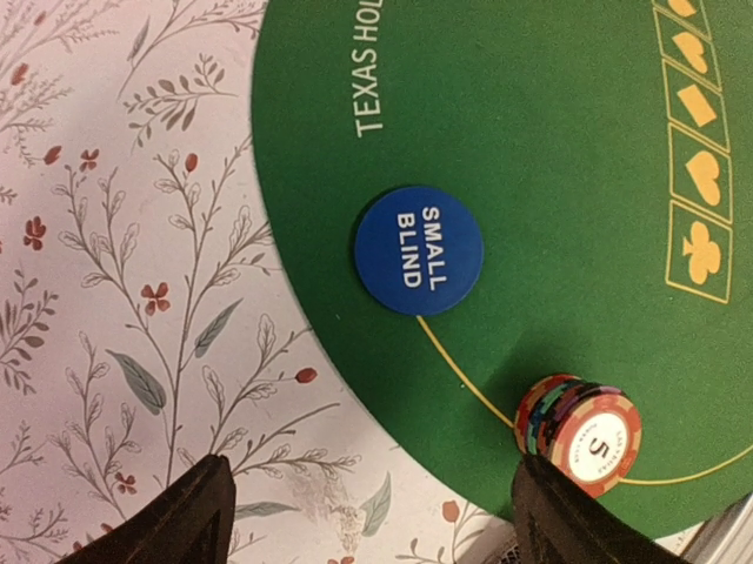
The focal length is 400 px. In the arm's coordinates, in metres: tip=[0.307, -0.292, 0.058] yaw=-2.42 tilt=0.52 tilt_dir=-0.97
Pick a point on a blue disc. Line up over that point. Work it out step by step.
Blue disc: at (419, 243)
Where the gripper would land: (365, 421)
Gap right in the picture ≈ 0.021 m
Gap up in the picture ≈ 0.067 m
Picture right, in the arm's axes = (cos(yaw), sin(yaw)) = (cos(-2.42), sin(-2.42)) = (-0.751, -0.661)
Picture up, in the arm's axes = (-sin(yaw), cos(yaw)) = (0.661, -0.751)
Move = gap right × picture right + gap up × picture up = 0.021 × (-0.751, -0.661) + 0.067 × (0.661, -0.751) = (0.029, -0.064) m
Target = tip + move = (0.307, -0.292) + (0.029, -0.064) = (0.336, -0.356) m
Distance to move = √(0.029² + (-0.064)²) = 0.070 m
Lined up before the move (within 0.02 m)? 0.070 ≥ 0.02, so no
